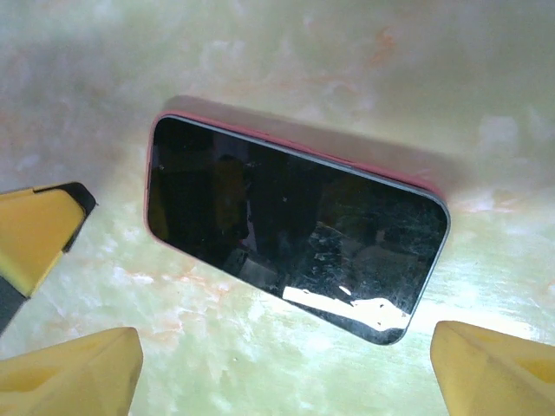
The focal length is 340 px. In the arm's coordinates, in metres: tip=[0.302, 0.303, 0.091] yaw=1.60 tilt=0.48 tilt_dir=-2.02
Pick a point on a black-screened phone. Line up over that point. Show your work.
Black-screened phone: at (295, 251)
Spot straight below the gripper: (345, 260)
Gap right in the image ≈ -0.024 m
Gap up in the image ≈ 0.001 m
Image right, in the arm's axes = (cos(yaw), sin(yaw)) = (cos(1.60), sin(1.60)) = (-0.029, 1.000)
Image up, in the arm's axes = (-sin(yaw), cos(yaw)) = (-1.000, -0.029)
Move = gap right · image right + gap up · image up = -0.024 · (-0.029, 1.000) + 0.001 · (-1.000, -0.029) = (0.000, -0.024) m
New position = tip + move = (0.302, 0.303) + (0.000, -0.024) = (0.302, 0.279) m
Length of the move = √(0.000² + (-0.024)²) = 0.024 m
Lined up before moving (within 0.02 m)? 0.024 ≥ 0.02, so no
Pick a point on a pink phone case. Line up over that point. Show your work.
Pink phone case: at (347, 160)
Spot straight below the gripper: (345, 260)
Gap right in the image ≈ -0.003 m
Gap up in the image ≈ 0.042 m
Image right, in the arm's axes = (cos(yaw), sin(yaw)) = (cos(1.60), sin(1.60)) = (-0.029, 1.000)
Image up, in the arm's axes = (-sin(yaw), cos(yaw)) = (-1.000, -0.029)
Move = gap right · image right + gap up · image up = -0.003 · (-0.029, 1.000) + 0.042 · (-1.000, -0.029) = (-0.042, -0.004) m
New position = tip + move = (0.302, 0.303) + (-0.042, -0.004) = (0.260, 0.299) m
Length of the move = √((-0.042)² + (-0.004)²) = 0.042 m
Lined up before moving (within 0.02 m)? 0.042 ≥ 0.02, so no
